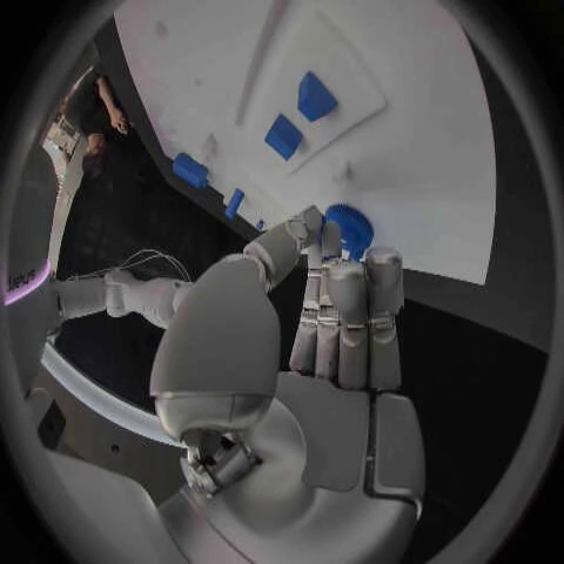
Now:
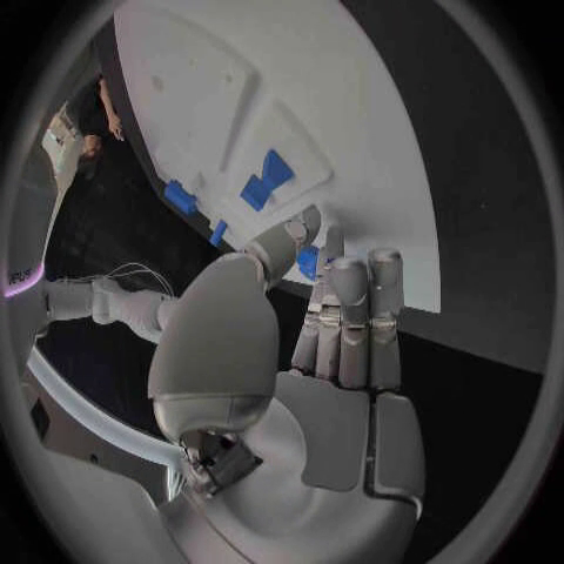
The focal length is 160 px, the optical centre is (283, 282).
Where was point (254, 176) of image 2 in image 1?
[281, 117]
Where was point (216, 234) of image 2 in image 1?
[231, 207]
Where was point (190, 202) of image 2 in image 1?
[201, 175]
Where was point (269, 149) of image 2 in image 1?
[306, 73]
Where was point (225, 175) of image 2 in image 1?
[241, 129]
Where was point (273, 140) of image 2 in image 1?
[311, 61]
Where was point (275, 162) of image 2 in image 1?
[314, 89]
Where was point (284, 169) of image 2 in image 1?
[326, 98]
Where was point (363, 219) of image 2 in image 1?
[416, 166]
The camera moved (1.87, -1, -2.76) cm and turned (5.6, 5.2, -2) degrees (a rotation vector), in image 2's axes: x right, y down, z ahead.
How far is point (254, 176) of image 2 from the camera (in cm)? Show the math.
Match in image 1: (281, 117)
Lens distortion: too large to triangulate
Estimated depth ≈ 12.4 cm
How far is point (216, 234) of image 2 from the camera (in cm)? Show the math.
Match in image 1: (231, 207)
Lens distortion: too large to triangulate
Estimated depth ≈ 24.7 cm
